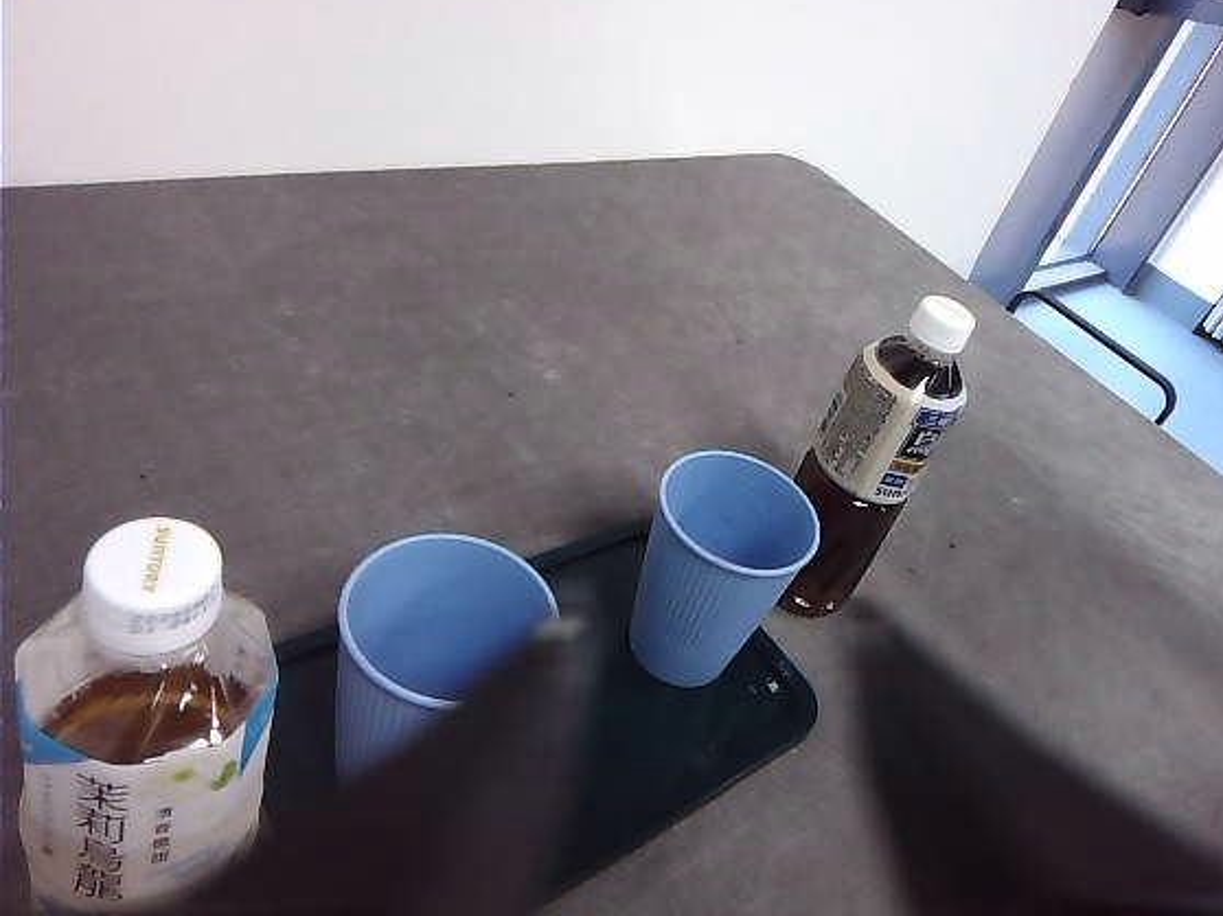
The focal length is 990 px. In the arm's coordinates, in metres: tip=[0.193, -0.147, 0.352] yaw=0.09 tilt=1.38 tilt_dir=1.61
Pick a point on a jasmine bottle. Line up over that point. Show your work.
Jasmine bottle: at (143, 719)
Going straight down, the gripper lands: below the picture
Offset right in the picture: about -0.107 m
Offset up in the picture: about 0.080 m
Picture right, in the arm's axes = (cos(yaw), sin(yaw)) = (cos(0.09), sin(0.09)) = (0.996, 0.090)
Picture up, in the arm's axes = (-sin(yaw), cos(yaw)) = (-0.090, 0.996)
Move = offset right * picture right + offset up * picture up = -0.107 * (0.996, 0.090) + 0.080 * (-0.090, 0.996) = (-0.114, 0.070) m
New position = tip + move = (0.193, -0.147) + (-0.114, 0.070) = (0.079, -0.077) m
Length of the move = sqrt((-0.114)^2 + 0.070^2) = 0.134 m
Lined up before moving (within 0.02 m)? 0.134 >= 0.02, so no
